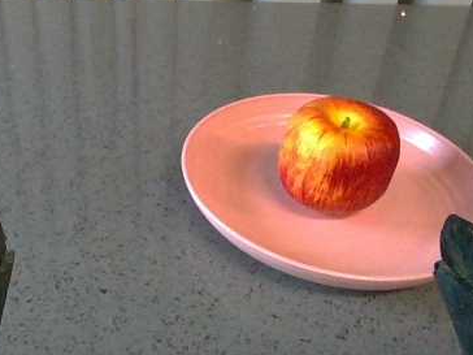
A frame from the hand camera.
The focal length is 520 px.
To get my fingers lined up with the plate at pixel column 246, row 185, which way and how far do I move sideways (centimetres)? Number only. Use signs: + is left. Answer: -4.6
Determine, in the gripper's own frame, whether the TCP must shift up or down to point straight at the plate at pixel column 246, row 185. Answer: down
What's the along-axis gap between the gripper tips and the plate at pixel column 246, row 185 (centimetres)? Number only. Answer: 20.7
